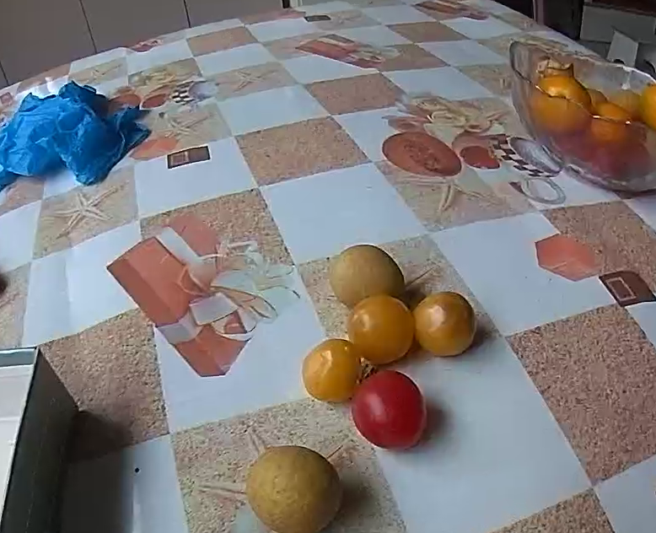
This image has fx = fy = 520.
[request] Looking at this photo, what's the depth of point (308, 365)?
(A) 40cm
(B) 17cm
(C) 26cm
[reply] B
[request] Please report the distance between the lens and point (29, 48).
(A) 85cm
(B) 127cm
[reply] B
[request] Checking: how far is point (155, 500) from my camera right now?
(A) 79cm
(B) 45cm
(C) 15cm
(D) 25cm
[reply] C
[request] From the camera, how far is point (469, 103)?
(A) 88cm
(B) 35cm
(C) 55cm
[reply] B
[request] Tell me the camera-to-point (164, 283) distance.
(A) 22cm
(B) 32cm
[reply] A
